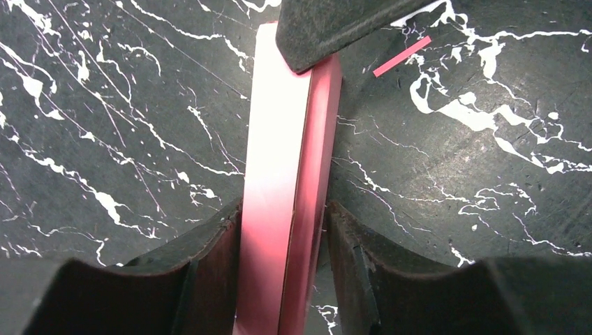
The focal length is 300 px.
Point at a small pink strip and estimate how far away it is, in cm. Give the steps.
Pixel: (426, 40)
Endpoints: (374, 74), (429, 38)
Size in the image = √((429 − 374)² + (74 − 38)²) = 66 px
Actual size ≈ 3.5 cm
Depth = focal length × actual size / size in the image = 300 × 3.5 / 66 = 15.9 cm
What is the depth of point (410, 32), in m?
0.169
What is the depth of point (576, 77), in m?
0.155
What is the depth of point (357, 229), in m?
0.103
